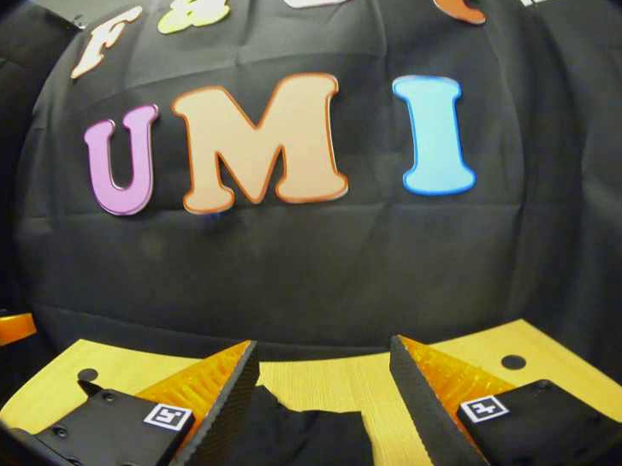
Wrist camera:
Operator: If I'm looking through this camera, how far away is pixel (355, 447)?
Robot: 25.4cm
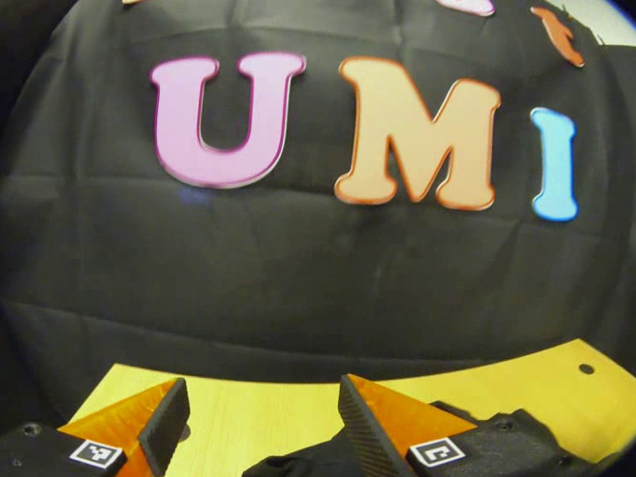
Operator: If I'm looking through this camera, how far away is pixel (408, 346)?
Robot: 60.8cm
